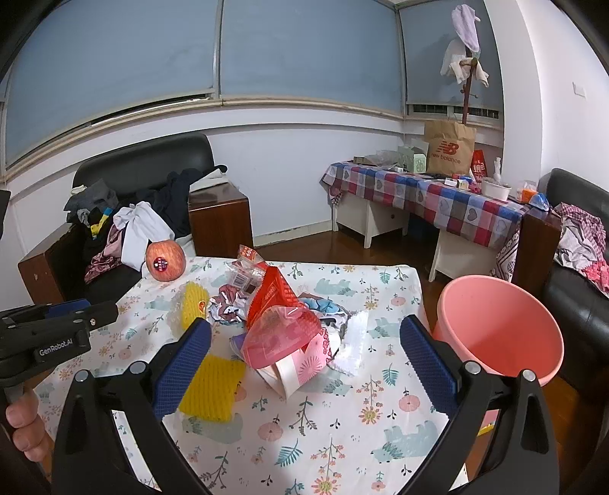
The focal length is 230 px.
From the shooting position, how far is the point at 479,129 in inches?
45.61

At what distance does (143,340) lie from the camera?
258mm

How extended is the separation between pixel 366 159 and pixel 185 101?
47.08 inches

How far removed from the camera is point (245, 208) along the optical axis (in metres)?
0.65

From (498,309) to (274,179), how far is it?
1420mm

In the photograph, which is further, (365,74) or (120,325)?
(365,74)

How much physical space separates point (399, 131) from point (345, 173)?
825mm

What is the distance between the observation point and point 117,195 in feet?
2.68

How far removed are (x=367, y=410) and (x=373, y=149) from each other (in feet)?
6.34

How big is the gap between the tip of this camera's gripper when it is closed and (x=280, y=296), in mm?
103

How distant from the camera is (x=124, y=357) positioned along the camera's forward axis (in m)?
0.22

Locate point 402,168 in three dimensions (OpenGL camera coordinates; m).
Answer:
(0.610, 0.517, -1.328)

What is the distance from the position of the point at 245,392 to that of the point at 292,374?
2.37 inches

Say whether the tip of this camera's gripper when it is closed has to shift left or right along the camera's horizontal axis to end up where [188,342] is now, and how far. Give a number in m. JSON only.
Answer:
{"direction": "left", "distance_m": 0.049}

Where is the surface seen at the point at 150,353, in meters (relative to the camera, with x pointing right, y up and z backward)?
(-0.207, -0.137, -0.240)

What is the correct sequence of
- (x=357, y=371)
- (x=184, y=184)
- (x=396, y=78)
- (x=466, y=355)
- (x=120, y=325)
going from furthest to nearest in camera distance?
(x=396, y=78) > (x=184, y=184) > (x=120, y=325) > (x=357, y=371) > (x=466, y=355)

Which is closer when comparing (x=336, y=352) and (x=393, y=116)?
(x=336, y=352)

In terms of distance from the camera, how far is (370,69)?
141.3cm

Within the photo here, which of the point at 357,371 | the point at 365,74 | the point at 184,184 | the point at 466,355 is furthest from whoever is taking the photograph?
the point at 365,74

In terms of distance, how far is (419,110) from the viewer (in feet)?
5.38

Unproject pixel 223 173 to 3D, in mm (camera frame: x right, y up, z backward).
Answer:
(-388, 365, -1016)

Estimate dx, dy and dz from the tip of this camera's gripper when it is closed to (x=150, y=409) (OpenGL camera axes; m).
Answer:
(-0.044, -0.008, 0.086)

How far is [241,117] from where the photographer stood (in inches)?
45.35

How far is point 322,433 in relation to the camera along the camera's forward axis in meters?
0.17

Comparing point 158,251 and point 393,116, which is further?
point 393,116

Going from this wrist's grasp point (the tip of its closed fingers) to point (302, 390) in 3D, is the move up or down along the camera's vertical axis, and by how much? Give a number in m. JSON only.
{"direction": "down", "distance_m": 0.110}

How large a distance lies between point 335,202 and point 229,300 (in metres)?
1.51
